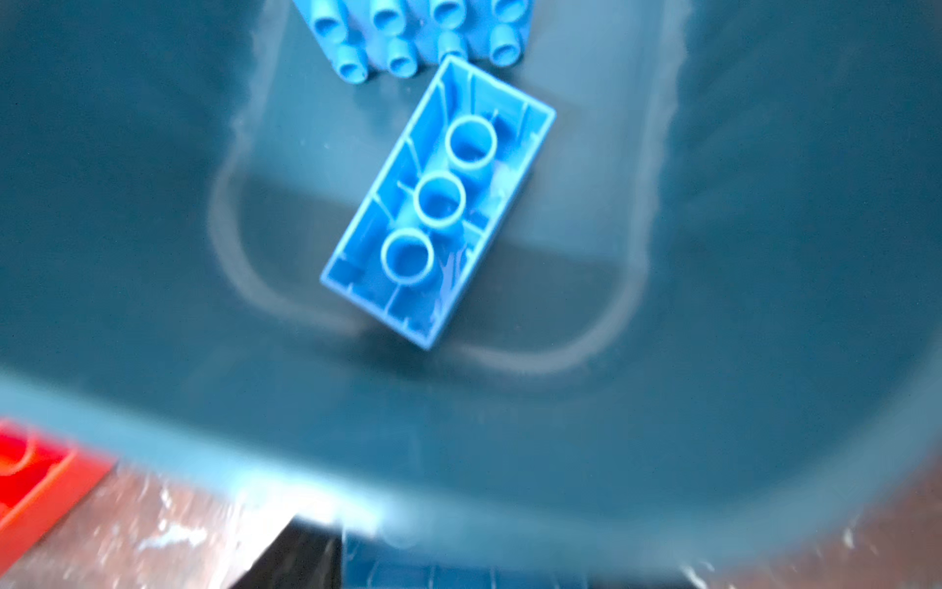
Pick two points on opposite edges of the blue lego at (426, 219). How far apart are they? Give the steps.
Physical size ≈ 6.5 cm
Endpoints: (374, 315), (503, 82)
Size in pixels = √((503 − 374)² + (315 − 82)²) = 266 px
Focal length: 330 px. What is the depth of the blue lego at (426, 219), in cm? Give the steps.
Depth = focal length × physical size / size in pixels = 330 × 6.5 / 266 = 8.1 cm
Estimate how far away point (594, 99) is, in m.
0.108
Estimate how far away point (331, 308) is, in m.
0.104
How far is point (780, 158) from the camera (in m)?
0.066
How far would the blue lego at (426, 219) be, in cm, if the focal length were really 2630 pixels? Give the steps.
Depth = focal length × physical size / size in pixels = 2630 × 6.5 / 266 = 64.3 cm
